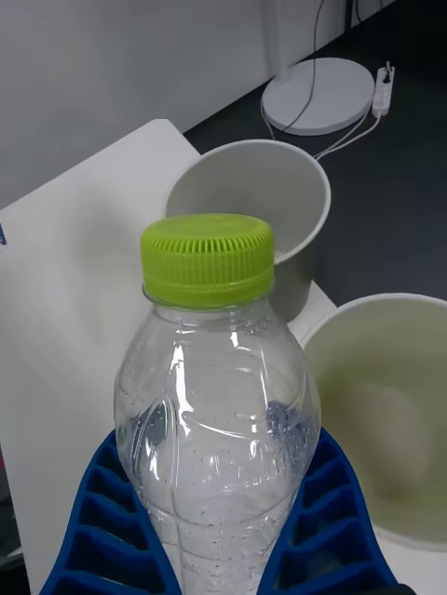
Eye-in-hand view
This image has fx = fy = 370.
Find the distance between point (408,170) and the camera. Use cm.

161.3 cm

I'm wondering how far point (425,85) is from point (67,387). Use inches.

86.0 in

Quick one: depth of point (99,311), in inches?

27.9 in

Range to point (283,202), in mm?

557 mm

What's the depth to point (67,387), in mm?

645 mm

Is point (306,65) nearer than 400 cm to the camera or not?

Yes

